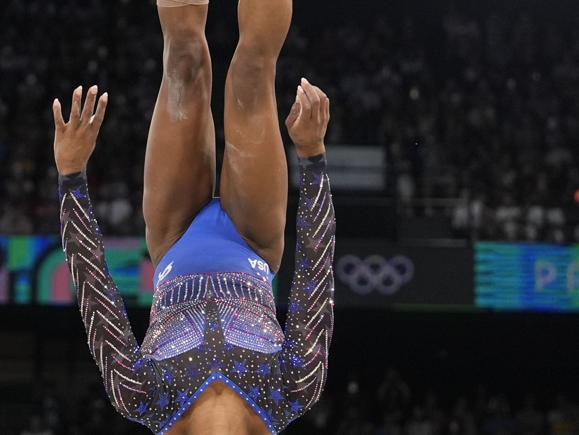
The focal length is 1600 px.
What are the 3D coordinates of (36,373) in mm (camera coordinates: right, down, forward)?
(-3401, 2093, 21424)

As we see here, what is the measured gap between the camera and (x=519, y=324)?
19.4 meters

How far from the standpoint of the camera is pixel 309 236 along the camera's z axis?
5.69 meters

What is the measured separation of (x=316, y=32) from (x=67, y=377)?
19.3 ft

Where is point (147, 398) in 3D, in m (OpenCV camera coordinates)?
(-0.49, 0.62, 5.52)

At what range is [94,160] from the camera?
61.5 feet

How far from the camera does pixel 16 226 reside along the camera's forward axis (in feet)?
55.8

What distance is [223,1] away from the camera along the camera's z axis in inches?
913

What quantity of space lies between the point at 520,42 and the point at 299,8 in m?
3.45

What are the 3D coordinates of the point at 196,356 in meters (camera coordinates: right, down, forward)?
(-0.32, 0.48, 5.53)

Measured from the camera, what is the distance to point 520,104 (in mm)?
20356

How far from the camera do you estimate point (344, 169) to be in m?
18.7

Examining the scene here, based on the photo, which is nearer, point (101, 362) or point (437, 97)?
point (101, 362)

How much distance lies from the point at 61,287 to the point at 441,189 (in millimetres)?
4620

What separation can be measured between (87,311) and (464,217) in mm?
12068

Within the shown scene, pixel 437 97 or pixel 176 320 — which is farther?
pixel 437 97

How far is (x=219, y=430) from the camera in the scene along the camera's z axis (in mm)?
5328

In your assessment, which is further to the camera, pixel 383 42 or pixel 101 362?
pixel 383 42

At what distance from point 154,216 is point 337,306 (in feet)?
37.4

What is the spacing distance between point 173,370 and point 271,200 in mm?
1142

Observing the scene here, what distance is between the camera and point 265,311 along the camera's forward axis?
6.00m
